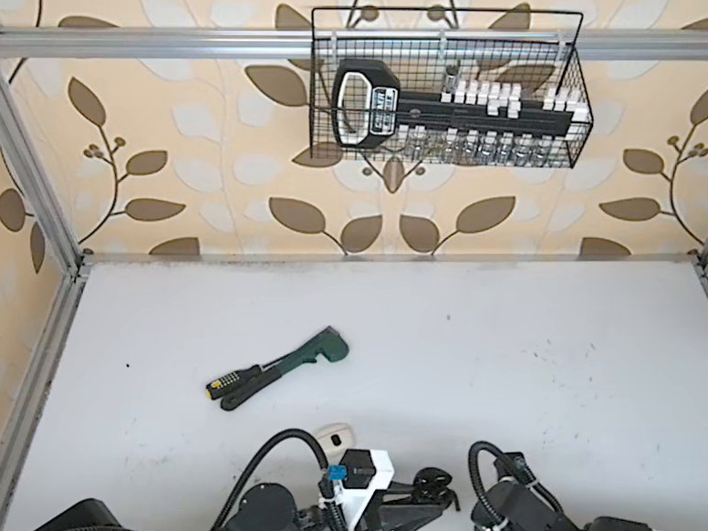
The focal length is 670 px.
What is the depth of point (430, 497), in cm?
73.3
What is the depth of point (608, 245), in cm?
123.8
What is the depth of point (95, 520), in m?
0.504
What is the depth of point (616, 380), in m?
1.058
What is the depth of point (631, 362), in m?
1.089
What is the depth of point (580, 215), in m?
1.189
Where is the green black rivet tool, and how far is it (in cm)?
(329, 347), 108.6 cm
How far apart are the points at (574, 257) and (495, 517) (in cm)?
75.6
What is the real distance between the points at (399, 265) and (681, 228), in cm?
51.2
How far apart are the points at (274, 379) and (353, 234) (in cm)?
32.3
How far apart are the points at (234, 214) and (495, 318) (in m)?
0.493
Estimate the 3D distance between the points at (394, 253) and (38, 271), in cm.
63.4
